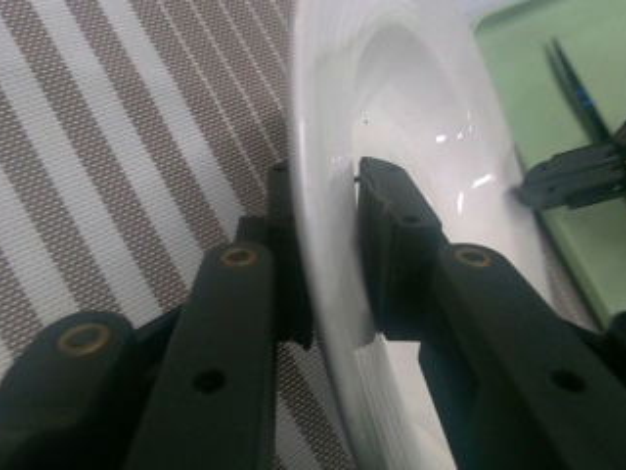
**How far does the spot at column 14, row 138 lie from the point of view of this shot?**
About 13.9 cm.

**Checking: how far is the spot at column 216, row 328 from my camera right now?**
Its depth is about 6.1 cm.

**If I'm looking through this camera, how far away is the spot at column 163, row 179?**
15.7 cm from the camera.

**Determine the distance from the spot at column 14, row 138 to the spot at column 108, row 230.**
Straight line: 4.3 cm.

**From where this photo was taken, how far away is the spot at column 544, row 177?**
About 20.1 cm from the camera.

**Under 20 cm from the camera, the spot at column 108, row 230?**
yep

